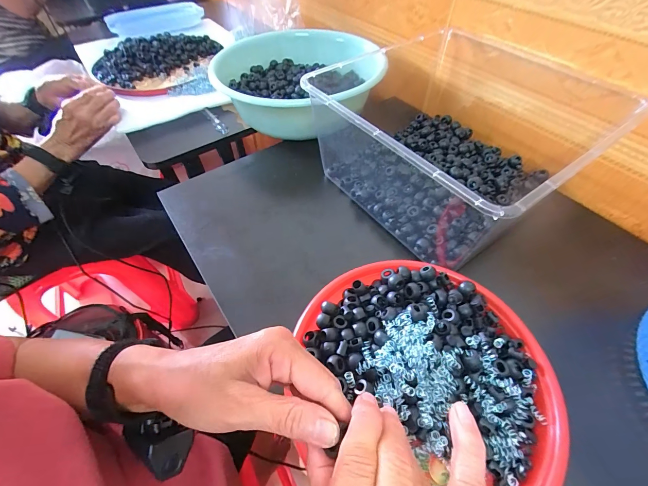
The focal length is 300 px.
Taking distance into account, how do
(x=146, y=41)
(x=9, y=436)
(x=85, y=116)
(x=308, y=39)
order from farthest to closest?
(x=146, y=41) → (x=308, y=39) → (x=85, y=116) → (x=9, y=436)

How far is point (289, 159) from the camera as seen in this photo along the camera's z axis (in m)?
0.51

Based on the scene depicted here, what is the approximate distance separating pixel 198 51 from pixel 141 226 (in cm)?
42.4

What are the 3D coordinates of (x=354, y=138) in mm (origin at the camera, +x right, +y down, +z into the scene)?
(50, -171, 494)

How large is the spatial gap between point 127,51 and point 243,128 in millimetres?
348

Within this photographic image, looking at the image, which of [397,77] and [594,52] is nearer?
[594,52]

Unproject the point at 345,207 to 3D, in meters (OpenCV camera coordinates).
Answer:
(0.032, -0.054, 0.450)

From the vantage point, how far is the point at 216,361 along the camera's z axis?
0.18 metres

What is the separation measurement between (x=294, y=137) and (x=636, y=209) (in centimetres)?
50.2

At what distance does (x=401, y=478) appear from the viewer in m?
0.14

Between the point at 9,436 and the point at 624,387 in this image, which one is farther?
the point at 624,387

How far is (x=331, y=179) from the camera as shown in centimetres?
47.5

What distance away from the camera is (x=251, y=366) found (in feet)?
0.59

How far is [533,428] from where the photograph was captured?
26.1 cm

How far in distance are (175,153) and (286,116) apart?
0.695 ft

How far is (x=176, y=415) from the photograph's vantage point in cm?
17.4

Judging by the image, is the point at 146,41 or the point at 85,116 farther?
the point at 146,41

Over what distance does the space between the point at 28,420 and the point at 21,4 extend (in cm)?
136.8

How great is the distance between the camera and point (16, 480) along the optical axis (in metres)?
0.18

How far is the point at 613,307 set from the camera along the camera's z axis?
345 mm

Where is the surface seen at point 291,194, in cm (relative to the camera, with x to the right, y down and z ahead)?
(-5.1, -7.5, 46.6)

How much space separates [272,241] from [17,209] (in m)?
0.45

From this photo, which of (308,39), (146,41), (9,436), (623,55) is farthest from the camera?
(146,41)
